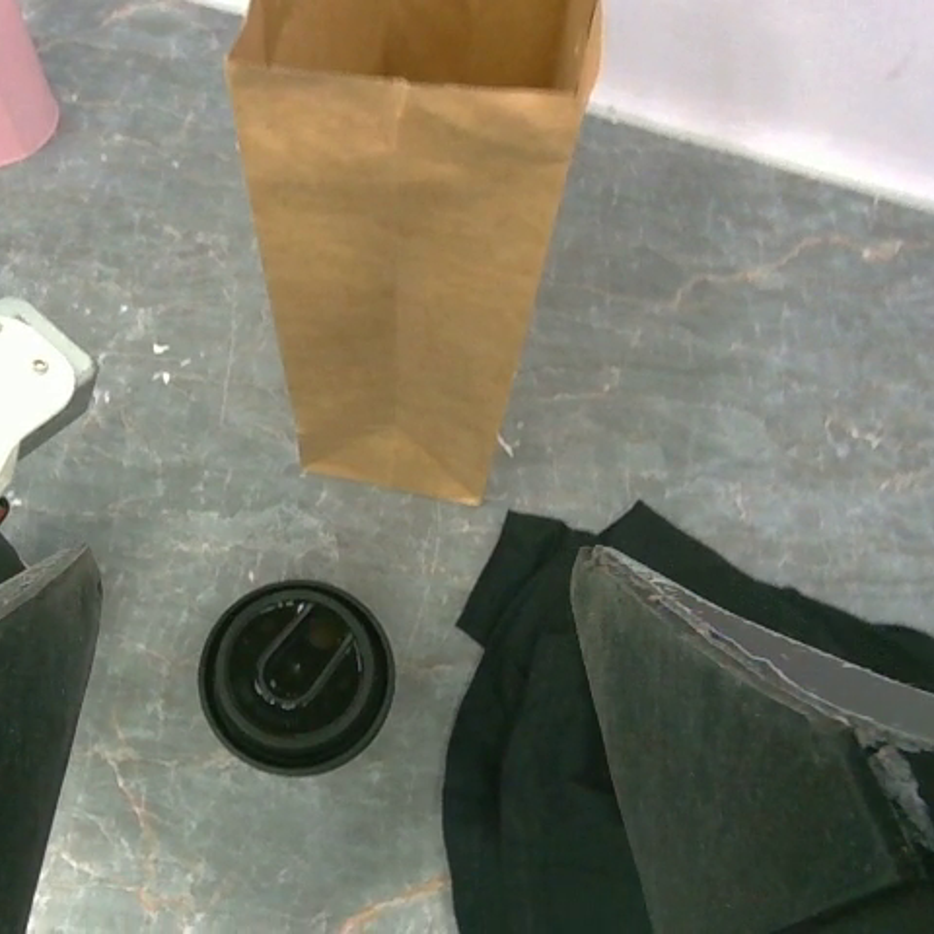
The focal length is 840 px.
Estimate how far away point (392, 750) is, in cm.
47.2
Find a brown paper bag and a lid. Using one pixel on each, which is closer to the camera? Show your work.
Brown paper bag: at (405, 98), depth ≈ 27.1 cm
Lid: at (296, 656), depth ≈ 37.4 cm
Depths: 27.1 < 37.4
Closer to the camera: brown paper bag
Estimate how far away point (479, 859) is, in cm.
40.6
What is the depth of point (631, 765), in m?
0.120
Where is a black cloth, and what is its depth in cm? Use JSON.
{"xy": [543, 874], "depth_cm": 38.9}
